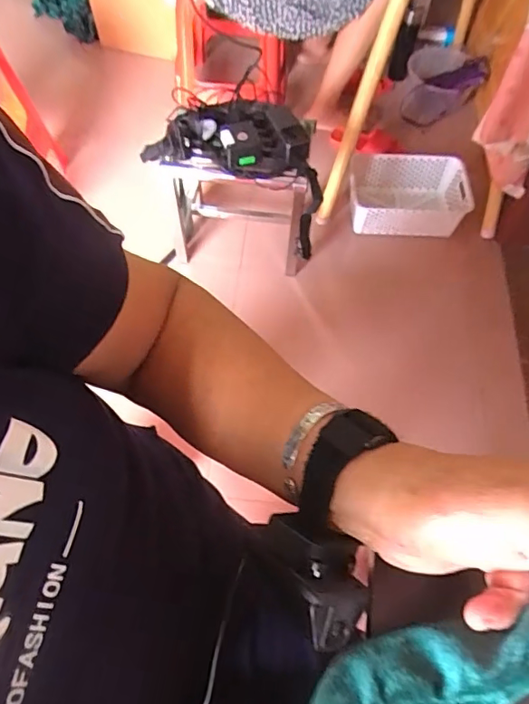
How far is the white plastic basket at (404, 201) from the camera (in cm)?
143.7
